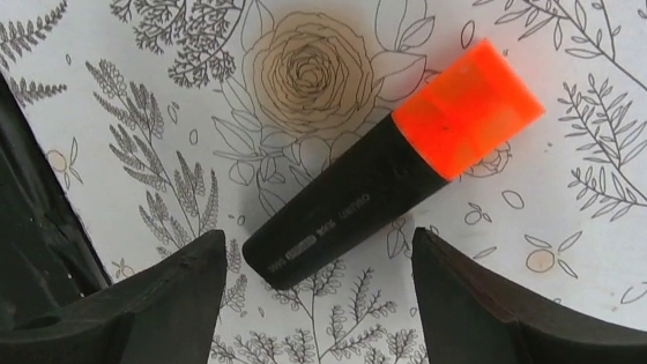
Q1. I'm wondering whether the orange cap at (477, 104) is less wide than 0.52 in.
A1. no

